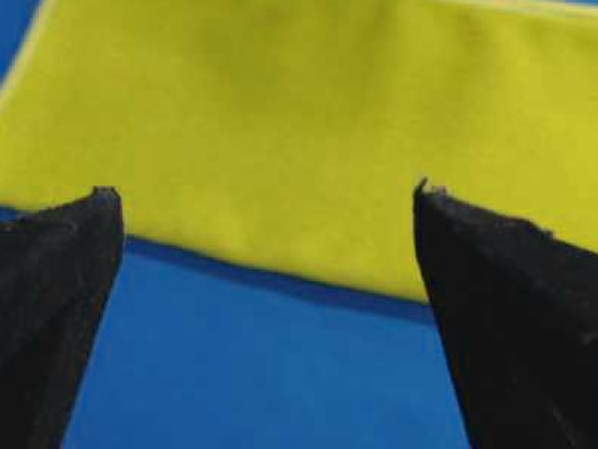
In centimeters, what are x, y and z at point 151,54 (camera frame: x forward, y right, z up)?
(37.4, -5.9, 6.7)

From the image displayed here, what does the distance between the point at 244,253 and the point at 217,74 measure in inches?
3.04

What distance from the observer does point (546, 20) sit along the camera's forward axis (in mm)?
375

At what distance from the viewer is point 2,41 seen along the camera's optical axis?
37.4 cm

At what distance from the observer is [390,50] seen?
0.370 m

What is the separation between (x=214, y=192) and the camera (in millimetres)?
351

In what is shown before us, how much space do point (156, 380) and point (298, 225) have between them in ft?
0.245

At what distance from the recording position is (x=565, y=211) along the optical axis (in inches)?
13.36

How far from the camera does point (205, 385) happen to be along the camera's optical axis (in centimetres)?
31.5

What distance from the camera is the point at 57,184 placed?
0.346 metres

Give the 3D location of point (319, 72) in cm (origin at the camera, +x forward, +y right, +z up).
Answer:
(36.9, 0.8, 5.9)

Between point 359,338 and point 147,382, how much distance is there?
0.072 metres

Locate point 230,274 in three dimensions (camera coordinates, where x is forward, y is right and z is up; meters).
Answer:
(0.337, -0.024, -0.018)

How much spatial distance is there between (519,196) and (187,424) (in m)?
0.141

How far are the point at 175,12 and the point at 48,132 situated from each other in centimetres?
7.2

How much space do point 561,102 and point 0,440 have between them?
290 mm

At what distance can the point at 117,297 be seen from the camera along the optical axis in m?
0.331

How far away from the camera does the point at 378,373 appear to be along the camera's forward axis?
31.8 cm
